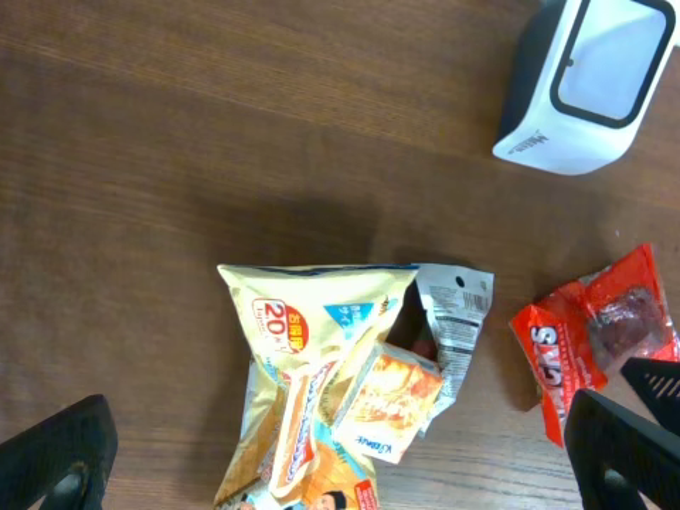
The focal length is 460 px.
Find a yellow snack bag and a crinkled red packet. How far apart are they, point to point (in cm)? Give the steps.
Yellow snack bag: at (319, 310), depth ≈ 28.6 cm
Crinkled red packet: at (599, 323), depth ≈ 34.8 cm
Gap in the image plane ≈ 21.1 cm
Depth gap = 34.8 - 28.6 = 6.2 cm
Total distance = √(gap in the image plane² + depth gap²) = √(21.1² + 6.2²) = 22.0 cm
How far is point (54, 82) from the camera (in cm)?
31.3
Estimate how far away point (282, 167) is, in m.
0.346
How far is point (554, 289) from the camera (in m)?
0.394
